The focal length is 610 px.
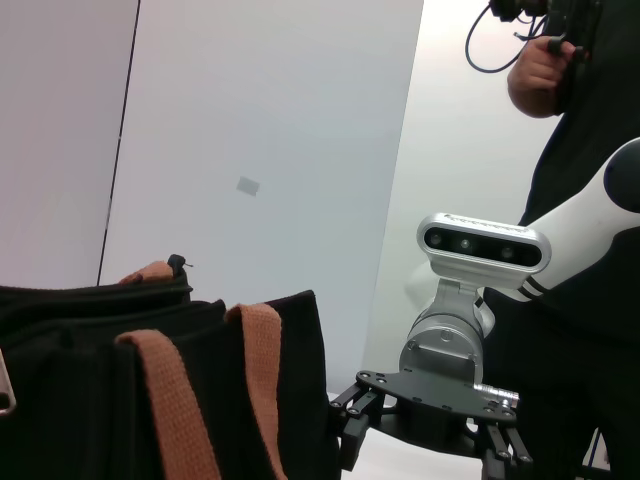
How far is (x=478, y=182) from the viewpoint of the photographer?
76.15 inches

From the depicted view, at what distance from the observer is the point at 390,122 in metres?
0.82

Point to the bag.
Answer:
(260, 399)

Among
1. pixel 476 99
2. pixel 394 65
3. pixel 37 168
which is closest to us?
pixel 37 168

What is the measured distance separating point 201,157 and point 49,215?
21.6cm

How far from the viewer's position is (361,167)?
0.83m

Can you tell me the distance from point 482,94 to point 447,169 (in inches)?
9.97

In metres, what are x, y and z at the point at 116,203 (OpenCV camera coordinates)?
(-0.280, -0.056, 0.872)

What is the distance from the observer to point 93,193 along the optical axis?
0.82m

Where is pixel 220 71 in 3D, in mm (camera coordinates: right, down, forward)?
(-128, -237, 845)

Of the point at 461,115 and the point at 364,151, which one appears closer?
the point at 364,151

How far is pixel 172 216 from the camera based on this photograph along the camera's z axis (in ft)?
2.83

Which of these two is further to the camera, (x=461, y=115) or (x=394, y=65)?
(x=461, y=115)

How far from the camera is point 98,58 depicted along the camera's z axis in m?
0.78

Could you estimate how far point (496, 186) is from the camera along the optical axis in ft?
6.32

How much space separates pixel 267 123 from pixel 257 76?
0.07 metres

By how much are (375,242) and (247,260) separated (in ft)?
0.59

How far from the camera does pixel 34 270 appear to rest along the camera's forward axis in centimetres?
72.6
